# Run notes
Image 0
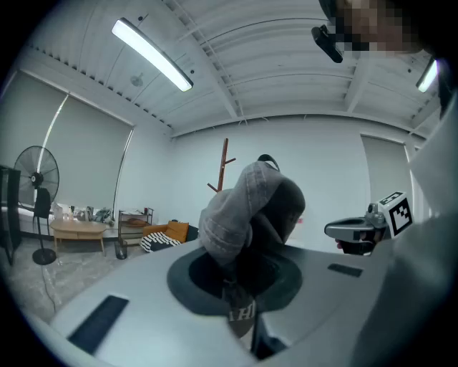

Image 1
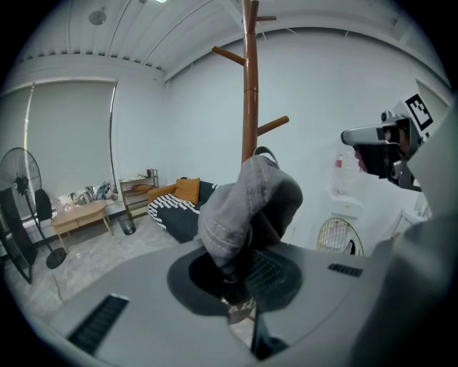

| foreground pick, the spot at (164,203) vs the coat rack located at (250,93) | coat rack located at (250,93) |
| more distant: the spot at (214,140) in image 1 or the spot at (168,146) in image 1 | spot at (168,146) in image 1 |
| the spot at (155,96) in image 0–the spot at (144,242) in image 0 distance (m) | 2.6 |
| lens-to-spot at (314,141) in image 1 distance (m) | 0.8 |
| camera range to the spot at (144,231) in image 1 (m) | 1.2 |
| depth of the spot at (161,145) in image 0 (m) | 2.4 |
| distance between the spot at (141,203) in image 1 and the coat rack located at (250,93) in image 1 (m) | 2.3 |
